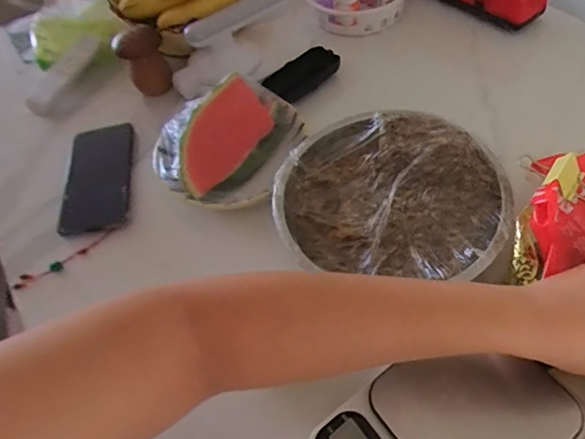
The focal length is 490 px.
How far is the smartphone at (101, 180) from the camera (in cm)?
60.4
